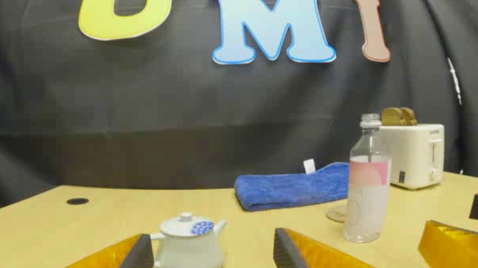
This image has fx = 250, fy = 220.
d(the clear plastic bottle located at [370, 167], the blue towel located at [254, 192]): 29.9 centimetres
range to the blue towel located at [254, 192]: 54.5 centimetres
